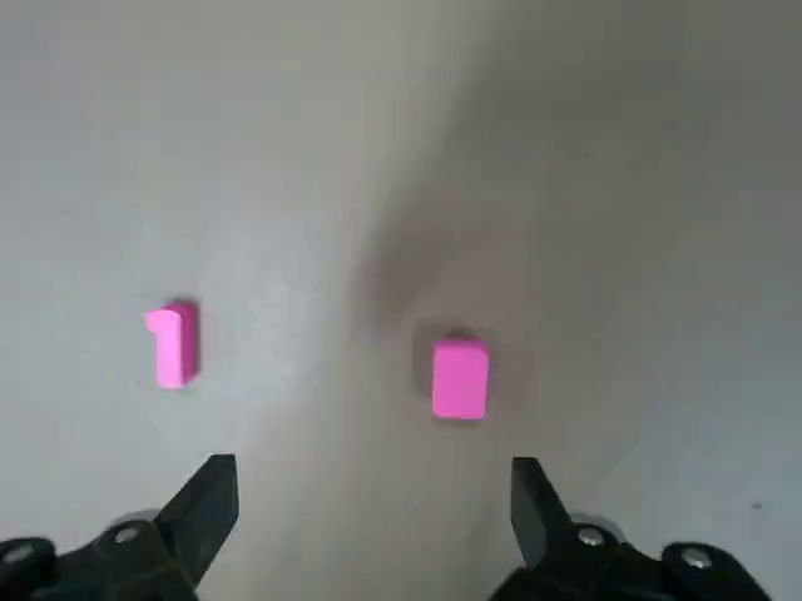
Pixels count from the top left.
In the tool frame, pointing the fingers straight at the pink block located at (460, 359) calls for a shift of 32 millimeters right and 22 millimeters up.
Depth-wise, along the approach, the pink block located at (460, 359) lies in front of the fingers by 54 millimeters.
